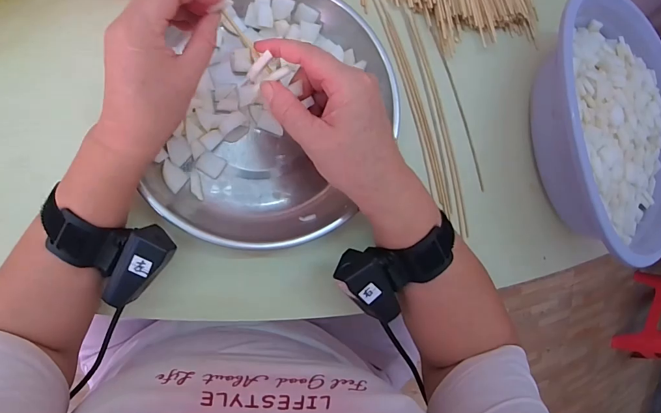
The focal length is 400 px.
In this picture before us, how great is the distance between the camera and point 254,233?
0.321m

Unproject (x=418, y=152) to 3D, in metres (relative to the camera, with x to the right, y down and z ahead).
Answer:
(0.088, -0.049, 0.388)

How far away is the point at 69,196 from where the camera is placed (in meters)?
0.234

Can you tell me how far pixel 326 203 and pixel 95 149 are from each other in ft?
0.645

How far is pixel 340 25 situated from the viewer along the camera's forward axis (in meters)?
0.358

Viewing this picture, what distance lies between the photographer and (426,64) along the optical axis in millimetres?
394

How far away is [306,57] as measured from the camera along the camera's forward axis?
0.257 metres

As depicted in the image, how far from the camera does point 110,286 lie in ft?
0.866

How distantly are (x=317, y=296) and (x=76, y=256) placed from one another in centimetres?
20.6

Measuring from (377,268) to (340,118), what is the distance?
11.6cm

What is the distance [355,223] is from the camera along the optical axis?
35.2cm

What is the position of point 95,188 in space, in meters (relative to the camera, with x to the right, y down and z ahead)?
(-0.154, -0.008, 0.233)

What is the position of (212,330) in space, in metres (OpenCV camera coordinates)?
(-0.117, 0.137, 0.407)

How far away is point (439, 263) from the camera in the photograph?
30.2cm

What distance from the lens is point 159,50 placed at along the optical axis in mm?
215
